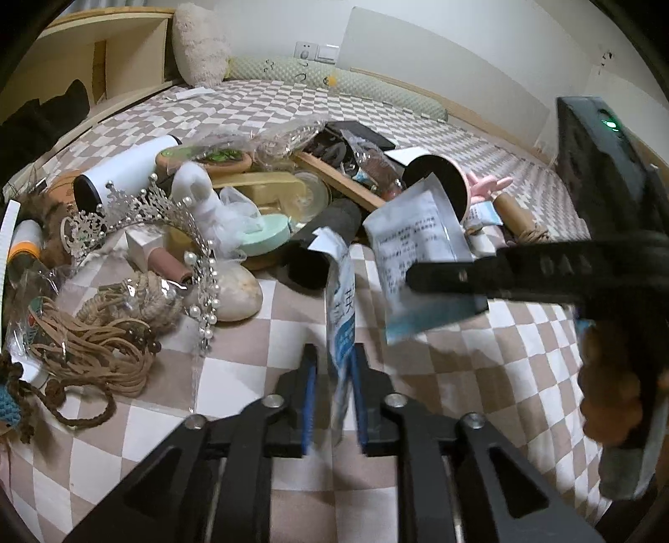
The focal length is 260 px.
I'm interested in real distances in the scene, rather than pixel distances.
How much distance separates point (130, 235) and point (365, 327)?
0.643 feet

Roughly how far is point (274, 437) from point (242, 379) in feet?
0.287

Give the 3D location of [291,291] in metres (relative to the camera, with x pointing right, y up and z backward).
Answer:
(-0.032, -0.003, -0.200)

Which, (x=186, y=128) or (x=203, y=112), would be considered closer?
(x=186, y=128)

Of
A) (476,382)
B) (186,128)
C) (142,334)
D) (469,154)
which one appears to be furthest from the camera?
(469,154)

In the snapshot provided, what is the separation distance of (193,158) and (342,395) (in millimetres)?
211

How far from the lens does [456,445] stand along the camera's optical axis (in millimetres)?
60

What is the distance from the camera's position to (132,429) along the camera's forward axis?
0.095 metres

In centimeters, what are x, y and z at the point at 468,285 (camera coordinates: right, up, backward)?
(7.0, 0.1, -12.0)

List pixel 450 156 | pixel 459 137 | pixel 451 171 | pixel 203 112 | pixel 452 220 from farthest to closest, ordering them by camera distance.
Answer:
pixel 459 137 > pixel 450 156 > pixel 203 112 > pixel 451 171 > pixel 452 220

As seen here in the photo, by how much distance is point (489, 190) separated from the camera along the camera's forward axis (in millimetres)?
307

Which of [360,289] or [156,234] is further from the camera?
[360,289]

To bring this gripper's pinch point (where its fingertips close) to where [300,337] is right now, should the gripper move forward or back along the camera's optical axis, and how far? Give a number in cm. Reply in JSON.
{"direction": "forward", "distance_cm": 4.3}

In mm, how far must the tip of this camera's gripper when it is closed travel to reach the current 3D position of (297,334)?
50

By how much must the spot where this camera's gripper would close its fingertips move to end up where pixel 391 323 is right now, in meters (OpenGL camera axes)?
(0.040, 0.010, -0.037)

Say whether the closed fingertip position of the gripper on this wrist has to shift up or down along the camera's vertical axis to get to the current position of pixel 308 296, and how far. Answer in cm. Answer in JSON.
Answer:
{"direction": "up", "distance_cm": 2.7}

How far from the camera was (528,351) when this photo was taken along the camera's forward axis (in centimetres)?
19.6

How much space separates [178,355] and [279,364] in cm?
6.6

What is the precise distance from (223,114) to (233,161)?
338 mm

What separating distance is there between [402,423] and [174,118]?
566mm

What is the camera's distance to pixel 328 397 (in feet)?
0.482

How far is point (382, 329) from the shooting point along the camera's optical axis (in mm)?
190

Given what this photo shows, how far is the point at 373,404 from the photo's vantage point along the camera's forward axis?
0.077m

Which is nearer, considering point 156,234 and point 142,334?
point 142,334

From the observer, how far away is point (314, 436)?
128 millimetres

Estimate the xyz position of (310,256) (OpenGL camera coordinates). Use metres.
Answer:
(-0.016, 0.023, -0.191)

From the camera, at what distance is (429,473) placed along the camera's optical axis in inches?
1.79
